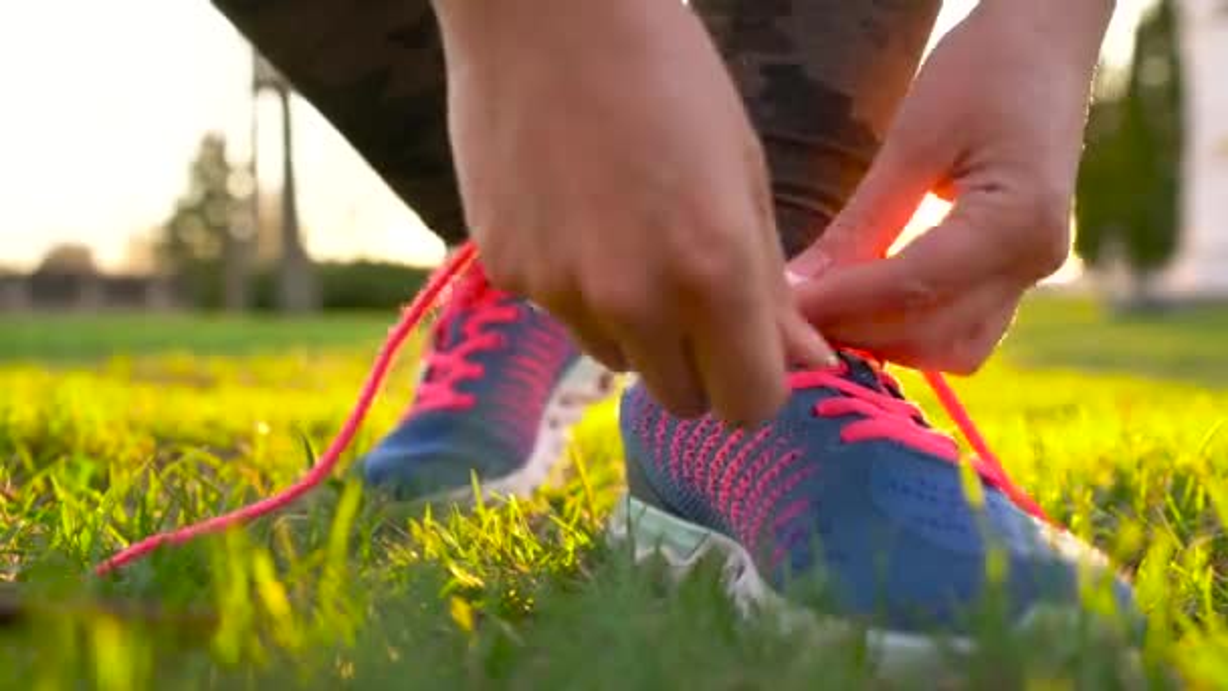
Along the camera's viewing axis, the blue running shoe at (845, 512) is 897 mm out.
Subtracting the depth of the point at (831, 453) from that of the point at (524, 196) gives -176 mm.
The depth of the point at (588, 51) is 746 mm.
